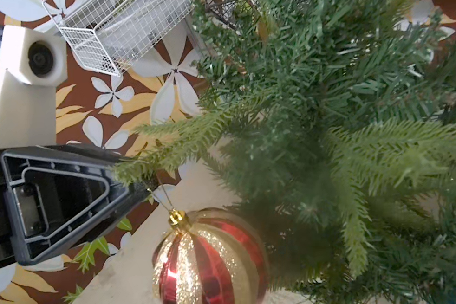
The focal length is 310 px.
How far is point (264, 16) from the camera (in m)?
0.230
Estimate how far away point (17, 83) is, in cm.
20.7
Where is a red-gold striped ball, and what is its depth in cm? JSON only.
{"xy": [209, 257], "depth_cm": 17.1}
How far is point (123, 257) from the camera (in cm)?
72.4
